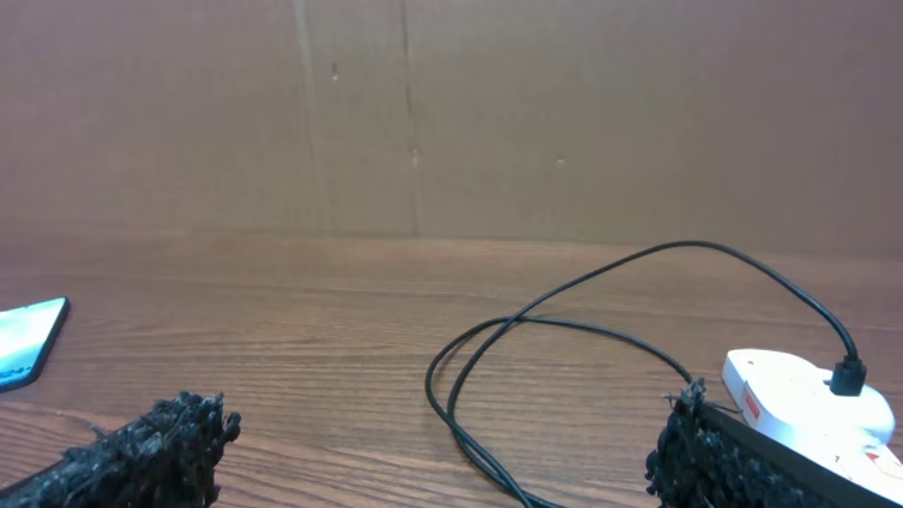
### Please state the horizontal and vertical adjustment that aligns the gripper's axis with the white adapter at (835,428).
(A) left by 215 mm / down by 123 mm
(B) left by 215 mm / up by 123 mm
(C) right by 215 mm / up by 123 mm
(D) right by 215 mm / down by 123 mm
(D) right by 215 mm / down by 123 mm

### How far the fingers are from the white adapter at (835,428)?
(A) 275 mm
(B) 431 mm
(A) 275 mm

